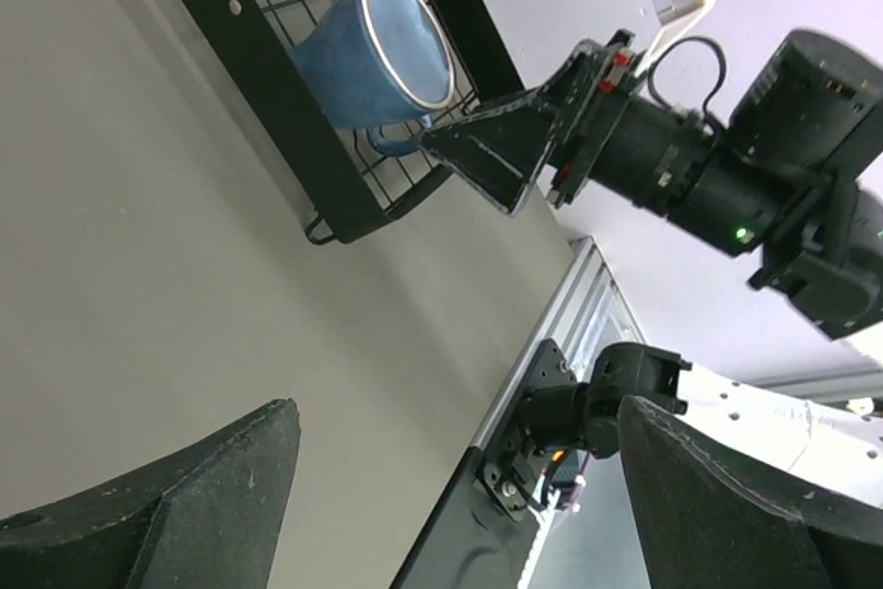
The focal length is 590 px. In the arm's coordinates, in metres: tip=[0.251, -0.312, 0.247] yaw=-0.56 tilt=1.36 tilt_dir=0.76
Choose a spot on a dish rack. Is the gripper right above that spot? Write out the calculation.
Dish rack: pixel (252, 17)
Where the gripper would land: (114, 486)
Offset right in the image ≈ -0.003 m
Offset up in the image ≈ 0.263 m
Image right, in the arm's axes = (cos(yaw), sin(yaw)) = (cos(-0.56), sin(-0.56)) = (0.847, -0.531)
Image up, in the arm's axes = (-sin(yaw), cos(yaw)) = (0.531, 0.847)
Move = offset right · image right + offset up · image up = -0.003 · (0.847, -0.531) + 0.263 · (0.531, 0.847) = (0.137, 0.224) m
Target = tip + move = (0.251, -0.312) + (0.137, 0.224) = (0.388, -0.088) m
Length of the move = √(0.137² + 0.224²) = 0.263 m
Lined up (within 0.02 m)? 0.263 ≥ 0.02, so no
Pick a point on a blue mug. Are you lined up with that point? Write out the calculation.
Blue mug: pixel (375, 67)
Where the gripper would land: (114, 486)
Offset right in the image ≈ 0.062 m
Offset up in the image ≈ 0.246 m
Image right, in the arm's axes = (cos(yaw), sin(yaw)) = (cos(-0.56), sin(-0.56)) = (0.847, -0.531)
Image up, in the arm's axes = (-sin(yaw), cos(yaw)) = (0.531, 0.847)
Move = offset right · image right + offset up · image up = 0.062 · (0.847, -0.531) + 0.246 · (0.531, 0.847) = (0.183, 0.175) m
Target = tip + move = (0.251, -0.312) + (0.183, 0.175) = (0.434, -0.137) m
Length of the move = √(0.183² + 0.175²) = 0.253 m
Lined up (within 0.02 m)? 0.253 ≥ 0.02, so no
